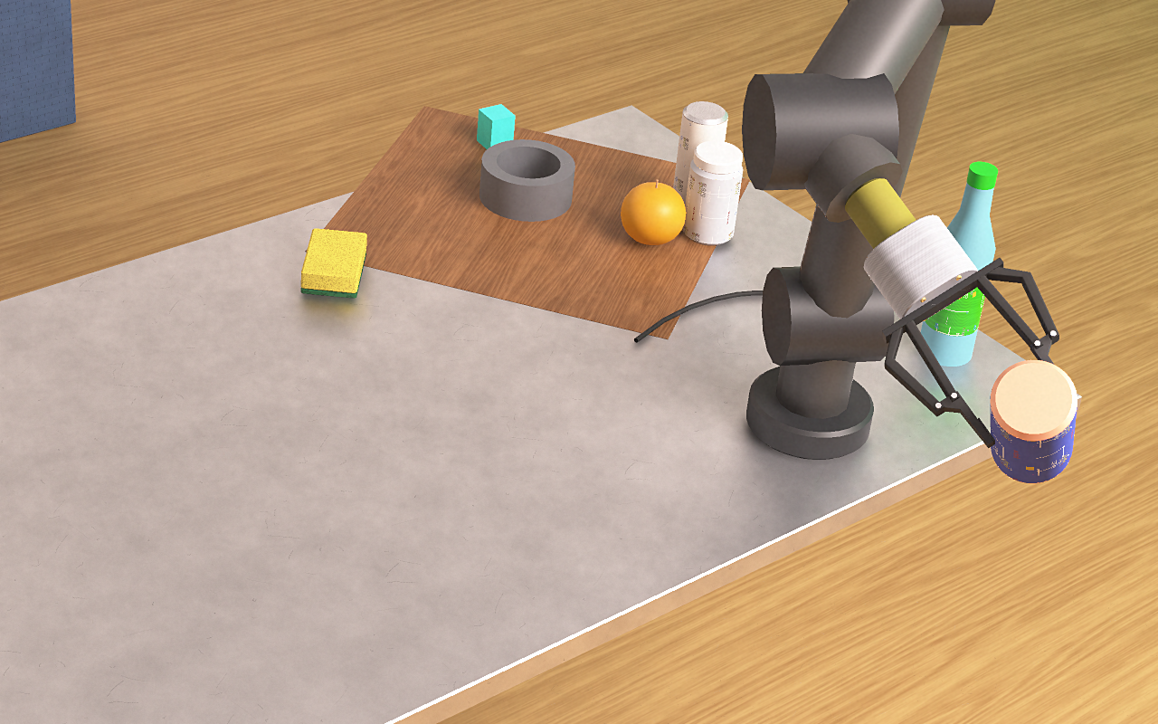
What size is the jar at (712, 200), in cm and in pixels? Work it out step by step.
Real size ≈ 12.1 cm
Endpoints: (706, 245), (720, 142)
Size in pixels = sqrt((720 - 706)^2 + (245 - 142)^2) = 104 px
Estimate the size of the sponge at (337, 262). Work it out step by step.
Real size ≈ 6.4 cm
Endpoints: (304, 260), (362, 265)
Size in pixels = sqrt((362 - 304)^2 + (265 - 260)^2) = 58 px
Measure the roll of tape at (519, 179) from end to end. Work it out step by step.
Real size ≈ 10.8 cm
Endpoints: (481, 176), (573, 184)
Size in pixels = sqrt((573 - 481)^2 + (184 - 176)^2) = 92 px
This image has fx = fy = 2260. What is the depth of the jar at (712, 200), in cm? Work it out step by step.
Distance = focal length * real size / size in pixels = 2260 * 12.1 / 104 = 262.9 cm
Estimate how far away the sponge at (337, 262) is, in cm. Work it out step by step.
Distance = focal length * real size / size in pixels = 2260 * 6.4 / 58 = 249.4 cm
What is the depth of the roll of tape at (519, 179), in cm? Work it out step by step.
Distance = focal length * real size / size in pixels = 2260 * 10.8 / 92 = 265.3 cm
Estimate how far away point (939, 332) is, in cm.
244.5
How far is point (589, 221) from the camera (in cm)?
265.3
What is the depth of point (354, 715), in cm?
193.8
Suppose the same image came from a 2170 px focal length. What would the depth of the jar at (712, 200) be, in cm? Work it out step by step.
Distance = focal length * real size / size in pixels = 2170 * 12.1 / 104 = 252.5 cm
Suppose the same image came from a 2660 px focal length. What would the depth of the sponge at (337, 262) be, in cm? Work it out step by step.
Distance = focal length * real size / size in pixels = 2660 * 6.4 / 58 = 293.5 cm
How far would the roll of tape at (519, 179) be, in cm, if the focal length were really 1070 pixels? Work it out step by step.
Distance = focal length * real size / size in pixels = 1070 * 10.8 / 92 = 125.6 cm
